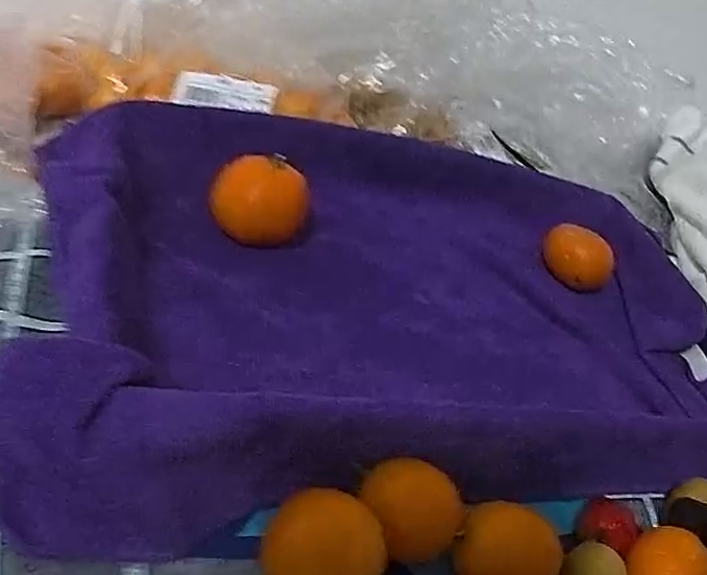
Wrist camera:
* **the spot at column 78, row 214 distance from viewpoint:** 0.225m
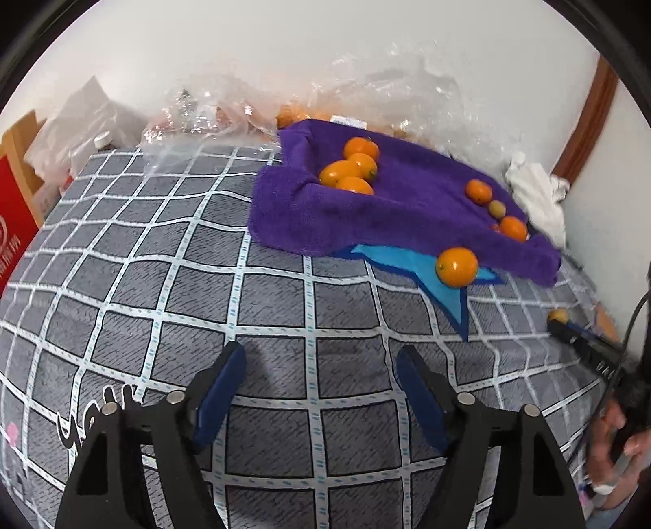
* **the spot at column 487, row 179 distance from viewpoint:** 0.329m
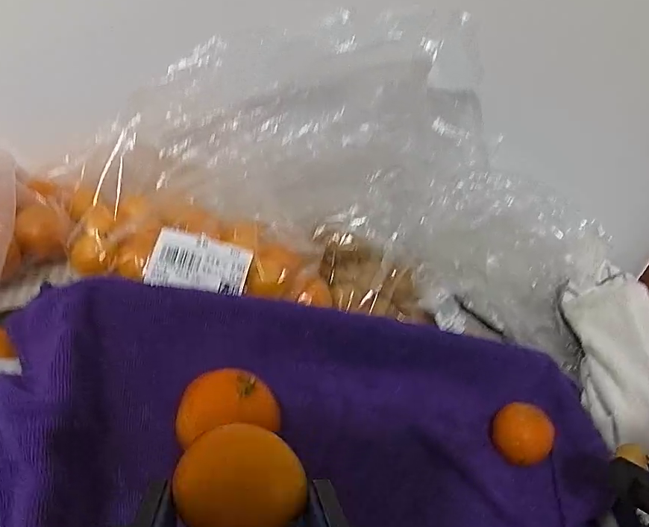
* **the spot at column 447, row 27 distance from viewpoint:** 0.321m
